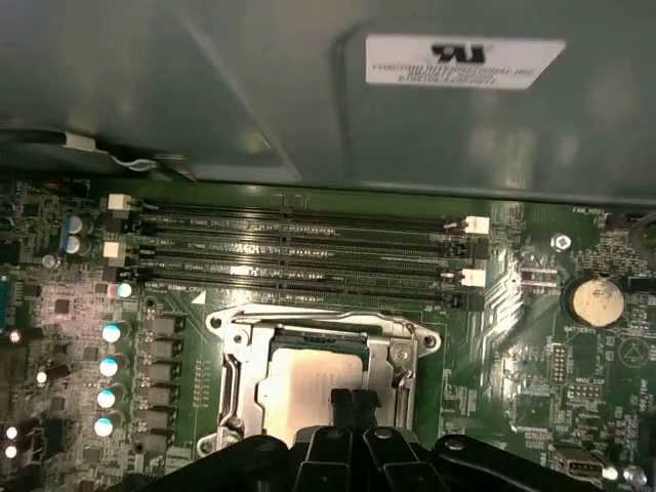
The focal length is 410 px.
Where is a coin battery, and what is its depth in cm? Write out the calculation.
Location: (597, 299)
Edges: (581, 285), (616, 320)
Size in the image = √((616 - 581)² + (320 - 285)²) = 49 px
True size ≈ 2.0 cm
Distance = focal length · true size / size in the image = 410 · 2.0 / 49 = 16.7 cm
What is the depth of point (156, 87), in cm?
9.4
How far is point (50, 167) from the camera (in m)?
0.180
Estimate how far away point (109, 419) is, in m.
0.180
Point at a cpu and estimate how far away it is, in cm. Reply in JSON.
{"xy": [299, 378], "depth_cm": 17.3}
